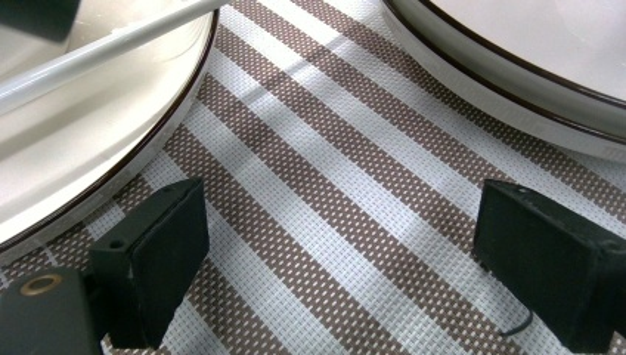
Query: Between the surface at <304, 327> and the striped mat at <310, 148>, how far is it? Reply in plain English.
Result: I get 2.3 inches.
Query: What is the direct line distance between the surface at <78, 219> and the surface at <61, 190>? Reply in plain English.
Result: Roughly 1.1 inches in a straight line.
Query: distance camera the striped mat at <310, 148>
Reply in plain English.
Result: Roughly 4.5 inches from the viewpoint.
